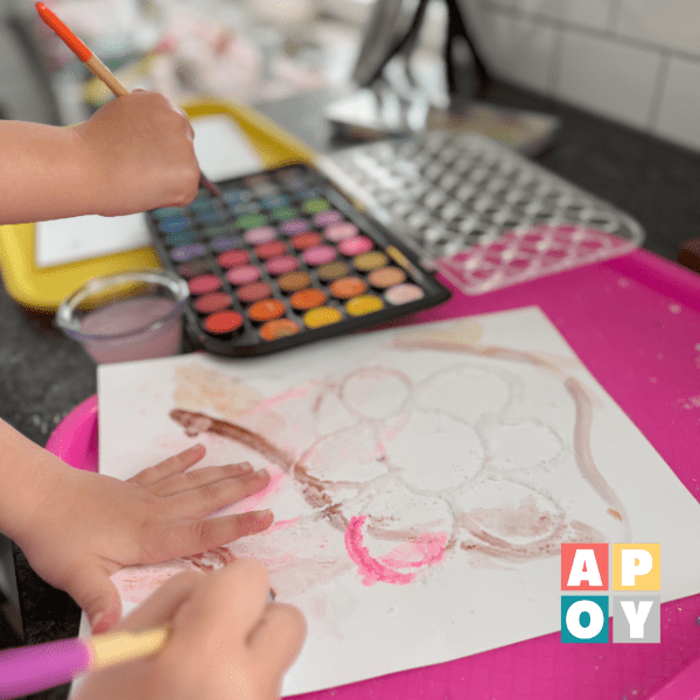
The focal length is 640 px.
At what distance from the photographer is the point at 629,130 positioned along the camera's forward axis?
909 mm

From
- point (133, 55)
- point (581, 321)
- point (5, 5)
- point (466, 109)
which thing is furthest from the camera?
point (5, 5)

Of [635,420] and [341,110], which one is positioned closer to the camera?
[635,420]

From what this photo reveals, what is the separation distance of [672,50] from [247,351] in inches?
27.5

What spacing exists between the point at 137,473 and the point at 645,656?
33 centimetres

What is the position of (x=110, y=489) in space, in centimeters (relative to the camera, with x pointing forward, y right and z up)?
(41, -15, -9)

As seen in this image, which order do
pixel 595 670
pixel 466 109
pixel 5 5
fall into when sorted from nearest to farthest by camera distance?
pixel 595 670 < pixel 466 109 < pixel 5 5

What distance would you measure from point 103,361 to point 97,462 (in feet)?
0.39

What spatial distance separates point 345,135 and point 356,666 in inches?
30.1

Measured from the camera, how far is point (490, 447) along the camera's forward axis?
44 cm

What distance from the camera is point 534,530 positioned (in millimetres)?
388

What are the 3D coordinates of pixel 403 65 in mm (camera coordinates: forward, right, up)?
(1067, 89, 477)

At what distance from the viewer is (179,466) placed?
44 centimetres

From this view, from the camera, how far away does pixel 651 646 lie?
333 millimetres

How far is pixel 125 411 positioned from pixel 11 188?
0.60 feet

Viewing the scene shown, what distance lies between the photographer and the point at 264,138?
94 centimetres

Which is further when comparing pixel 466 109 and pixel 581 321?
pixel 466 109

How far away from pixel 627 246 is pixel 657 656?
40 cm

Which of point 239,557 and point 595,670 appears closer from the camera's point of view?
point 595,670

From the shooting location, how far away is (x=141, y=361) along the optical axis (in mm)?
538

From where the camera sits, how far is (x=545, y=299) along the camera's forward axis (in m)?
0.59

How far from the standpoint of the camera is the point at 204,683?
250 mm

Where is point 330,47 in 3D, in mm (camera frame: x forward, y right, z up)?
(1402, -42, 668)
